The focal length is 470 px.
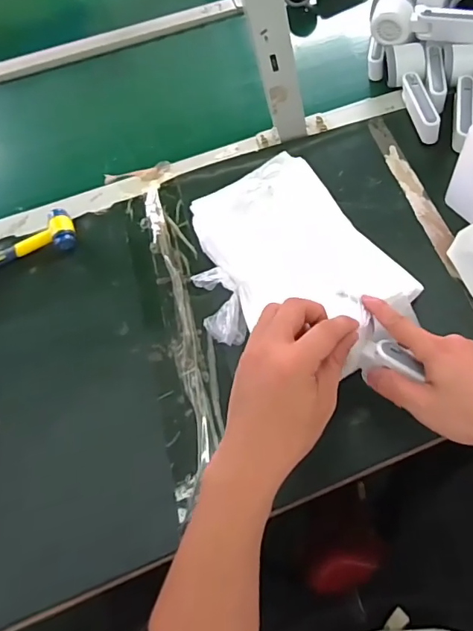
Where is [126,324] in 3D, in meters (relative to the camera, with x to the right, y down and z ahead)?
(-0.118, -0.001, 0.589)

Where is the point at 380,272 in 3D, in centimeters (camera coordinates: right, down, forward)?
(15.8, -5.0, 49.2)

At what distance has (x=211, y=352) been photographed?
1.773 ft

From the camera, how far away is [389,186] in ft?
1.828

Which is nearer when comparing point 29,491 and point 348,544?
point 29,491

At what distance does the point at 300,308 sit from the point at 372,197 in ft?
0.872

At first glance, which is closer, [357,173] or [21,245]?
[357,173]

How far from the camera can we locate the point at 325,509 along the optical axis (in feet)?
2.451

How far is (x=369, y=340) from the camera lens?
0.408 m

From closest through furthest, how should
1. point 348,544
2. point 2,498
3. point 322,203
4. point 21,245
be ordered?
1. point 322,203
2. point 2,498
3. point 21,245
4. point 348,544

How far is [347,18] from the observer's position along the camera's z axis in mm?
757

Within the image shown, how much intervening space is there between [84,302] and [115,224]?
10.6cm

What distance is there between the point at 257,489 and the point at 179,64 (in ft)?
2.414

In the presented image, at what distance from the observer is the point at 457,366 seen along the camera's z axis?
1.129 feet

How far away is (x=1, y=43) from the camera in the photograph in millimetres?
1587

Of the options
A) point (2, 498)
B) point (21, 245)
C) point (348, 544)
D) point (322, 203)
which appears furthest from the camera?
point (348, 544)

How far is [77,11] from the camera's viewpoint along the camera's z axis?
1.715m

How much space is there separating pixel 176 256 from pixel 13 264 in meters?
0.202

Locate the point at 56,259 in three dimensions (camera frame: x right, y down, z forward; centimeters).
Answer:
(-21.3, -8.2, 63.6)

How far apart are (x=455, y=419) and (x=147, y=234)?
0.427 meters

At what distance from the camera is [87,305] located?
2.003 ft

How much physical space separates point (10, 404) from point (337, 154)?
476mm

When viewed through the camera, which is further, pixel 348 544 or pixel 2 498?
pixel 348 544
